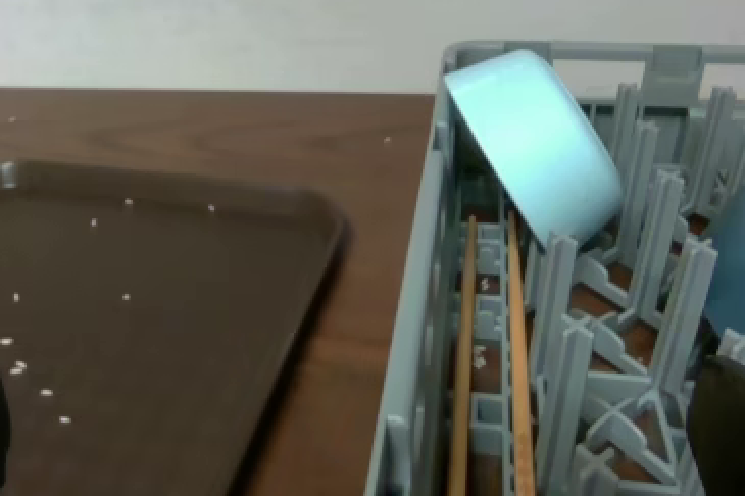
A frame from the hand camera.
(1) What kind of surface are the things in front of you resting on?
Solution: A brown wood-look tabletop
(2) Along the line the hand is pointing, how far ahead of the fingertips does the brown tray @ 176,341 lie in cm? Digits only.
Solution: 20.8
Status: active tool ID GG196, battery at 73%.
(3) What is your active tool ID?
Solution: My active tool ID is GG196.
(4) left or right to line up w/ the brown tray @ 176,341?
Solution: left
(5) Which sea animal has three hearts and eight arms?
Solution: An octopus has three hearts and eight arms.
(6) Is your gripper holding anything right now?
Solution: No, nothing can be seen held in my gripper.
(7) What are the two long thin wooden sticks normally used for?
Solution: Probably eating, as chopsticks
